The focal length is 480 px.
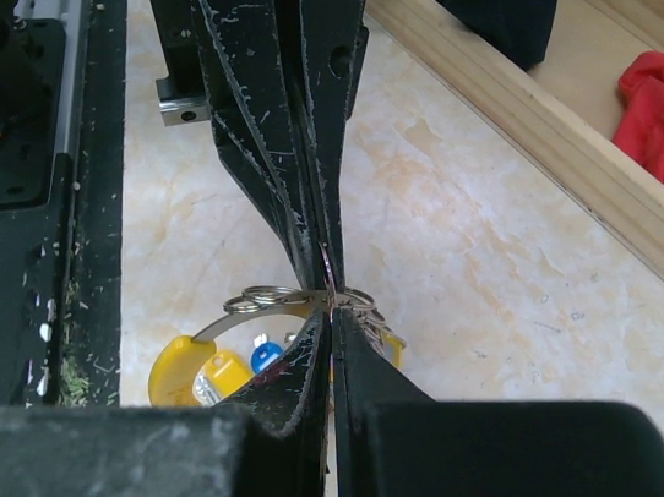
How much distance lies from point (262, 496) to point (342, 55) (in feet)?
0.442

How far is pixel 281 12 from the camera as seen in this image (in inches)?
5.38

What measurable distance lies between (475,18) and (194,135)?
247mm

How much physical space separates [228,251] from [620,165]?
11.36 inches

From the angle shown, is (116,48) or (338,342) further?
(116,48)

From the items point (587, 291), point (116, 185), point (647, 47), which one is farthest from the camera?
point (647, 47)

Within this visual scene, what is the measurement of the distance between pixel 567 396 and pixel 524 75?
0.244m

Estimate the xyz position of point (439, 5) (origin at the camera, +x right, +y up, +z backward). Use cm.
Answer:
(9.3, 21.1, -41.2)

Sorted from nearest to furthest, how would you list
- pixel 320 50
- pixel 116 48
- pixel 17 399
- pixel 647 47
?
pixel 320 50 < pixel 17 399 < pixel 116 48 < pixel 647 47

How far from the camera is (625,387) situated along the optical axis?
0.312 metres

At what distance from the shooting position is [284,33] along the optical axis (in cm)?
14.0

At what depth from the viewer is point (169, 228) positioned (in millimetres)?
351

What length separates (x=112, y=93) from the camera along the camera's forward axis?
1.387ft

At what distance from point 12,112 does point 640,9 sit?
0.579 m

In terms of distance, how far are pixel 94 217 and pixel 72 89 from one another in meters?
0.123

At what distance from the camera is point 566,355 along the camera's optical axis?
321 mm

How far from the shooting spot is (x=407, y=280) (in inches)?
13.44

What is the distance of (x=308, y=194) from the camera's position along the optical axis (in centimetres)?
15.7

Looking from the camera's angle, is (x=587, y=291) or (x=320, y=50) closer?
(x=320, y=50)

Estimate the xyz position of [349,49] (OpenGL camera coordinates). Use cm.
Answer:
(0.5, 6.0, -14.5)

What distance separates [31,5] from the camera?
1.503 feet

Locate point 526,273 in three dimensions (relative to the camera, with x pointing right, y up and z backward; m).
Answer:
(0.144, -0.019, -0.350)

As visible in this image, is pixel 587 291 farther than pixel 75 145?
No
